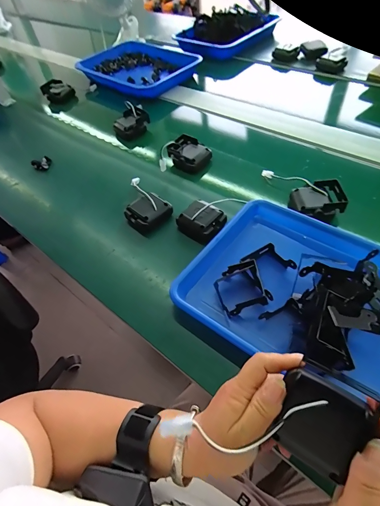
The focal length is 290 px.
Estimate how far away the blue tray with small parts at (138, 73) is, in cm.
92.1
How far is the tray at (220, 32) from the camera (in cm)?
101.3
